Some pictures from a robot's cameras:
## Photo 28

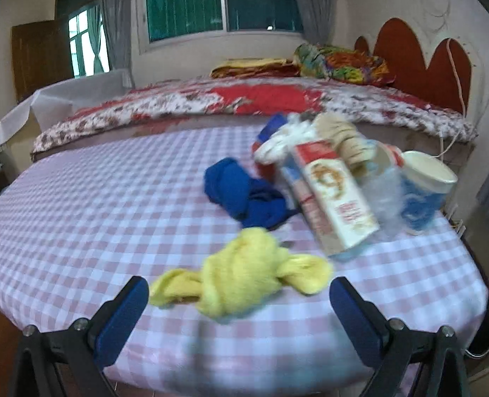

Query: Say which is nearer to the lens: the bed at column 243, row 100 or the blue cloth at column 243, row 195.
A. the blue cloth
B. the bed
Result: A
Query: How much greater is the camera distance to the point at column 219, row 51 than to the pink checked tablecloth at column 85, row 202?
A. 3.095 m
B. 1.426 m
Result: B
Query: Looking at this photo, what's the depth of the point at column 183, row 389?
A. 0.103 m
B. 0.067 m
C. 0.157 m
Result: A
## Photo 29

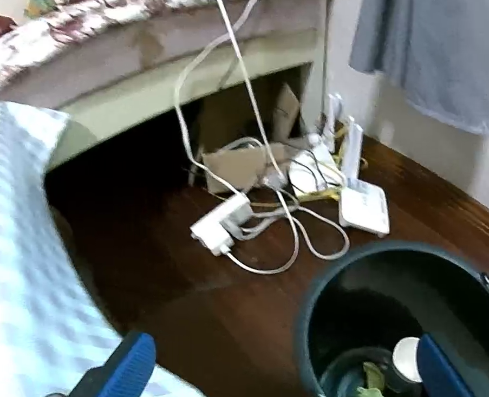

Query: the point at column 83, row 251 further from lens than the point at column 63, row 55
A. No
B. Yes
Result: B
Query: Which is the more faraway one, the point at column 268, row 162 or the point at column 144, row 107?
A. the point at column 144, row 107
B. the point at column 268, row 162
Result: B
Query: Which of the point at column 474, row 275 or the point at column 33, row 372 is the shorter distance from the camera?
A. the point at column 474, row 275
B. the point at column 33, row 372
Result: B
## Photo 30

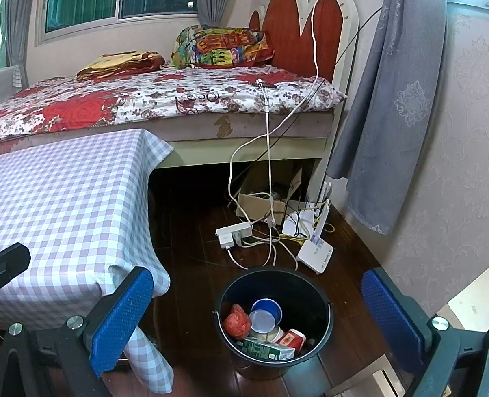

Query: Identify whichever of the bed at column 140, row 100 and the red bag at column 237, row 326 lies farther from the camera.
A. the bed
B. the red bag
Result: A
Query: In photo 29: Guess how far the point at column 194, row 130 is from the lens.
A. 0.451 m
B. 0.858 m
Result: B
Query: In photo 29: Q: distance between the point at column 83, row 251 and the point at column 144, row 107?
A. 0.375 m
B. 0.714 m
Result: A
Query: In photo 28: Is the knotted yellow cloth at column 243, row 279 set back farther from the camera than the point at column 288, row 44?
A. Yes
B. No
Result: B
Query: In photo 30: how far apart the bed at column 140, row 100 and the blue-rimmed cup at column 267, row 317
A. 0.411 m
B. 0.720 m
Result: B
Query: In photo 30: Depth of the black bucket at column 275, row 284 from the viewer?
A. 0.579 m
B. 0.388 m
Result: A
